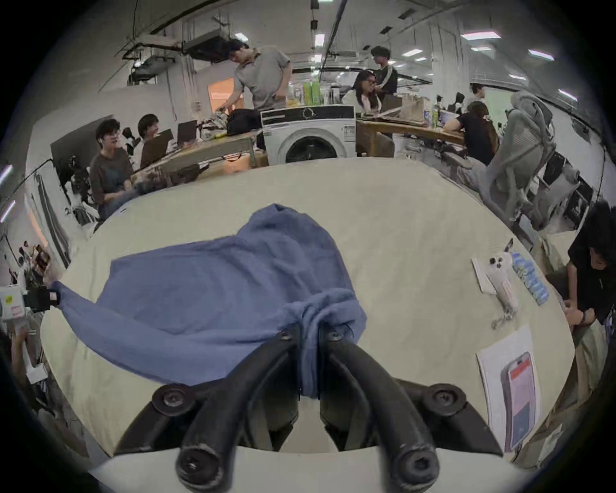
> Compare the depth of pixel column 349, row 222 and pixel column 365, row 170; which is closer to the camera?
pixel column 349, row 222
> For this image, determine the depth of pixel column 408, row 121. A rough figure will do.
~888 millimetres
> Find the depth of pixel column 433, row 175. A rough figure will do.
~635 millimetres
